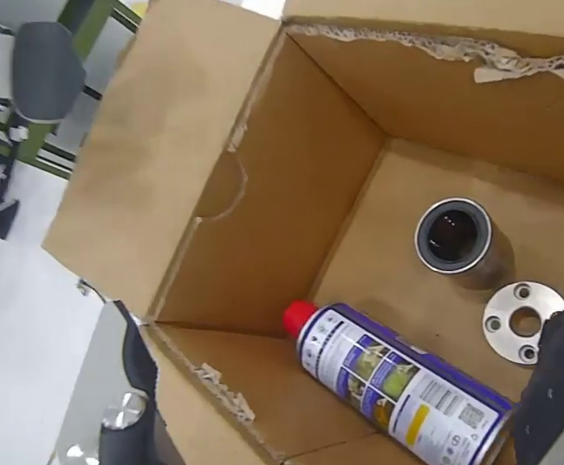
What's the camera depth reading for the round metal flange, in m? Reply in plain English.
I'd estimate 0.26 meters.
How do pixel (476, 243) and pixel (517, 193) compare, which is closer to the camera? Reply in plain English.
Pixel (476, 243) is nearer.
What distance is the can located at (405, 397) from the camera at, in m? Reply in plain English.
Close to 0.25 meters.
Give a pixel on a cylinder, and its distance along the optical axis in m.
(455, 246), 0.26 meters
